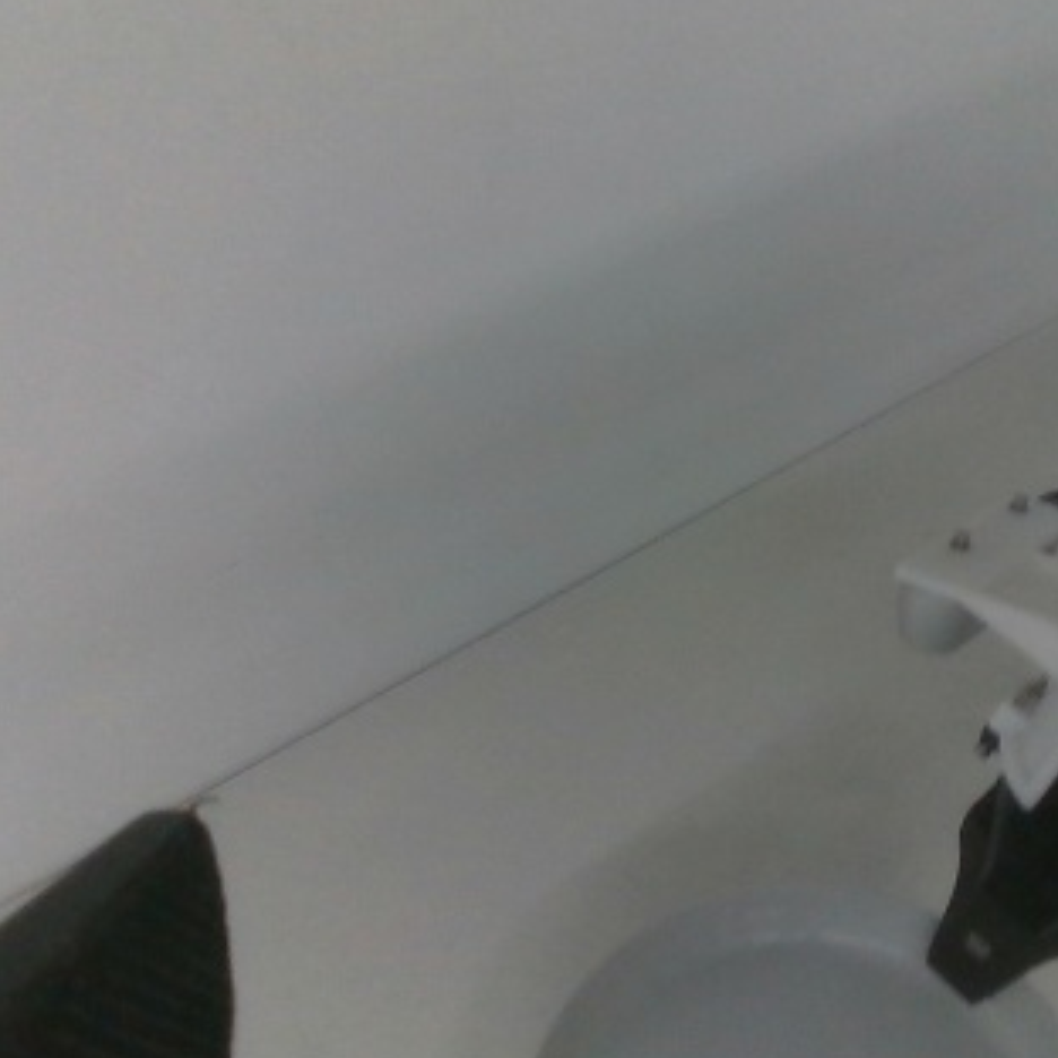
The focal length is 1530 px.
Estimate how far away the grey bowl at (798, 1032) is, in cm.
58.6
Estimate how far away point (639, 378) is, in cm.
71.2
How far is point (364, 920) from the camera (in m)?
0.653
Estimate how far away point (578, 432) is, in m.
0.704
